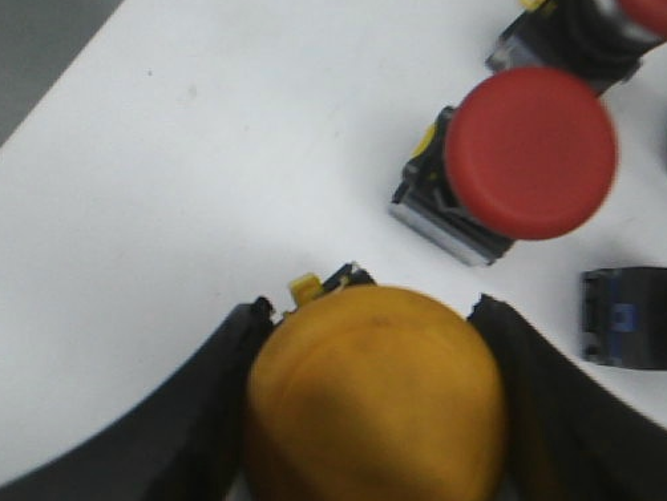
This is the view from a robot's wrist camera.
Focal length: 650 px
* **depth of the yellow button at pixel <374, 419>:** 0.093 m
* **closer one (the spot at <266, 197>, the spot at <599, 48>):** the spot at <599, 48>
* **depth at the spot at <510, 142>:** 0.137 m
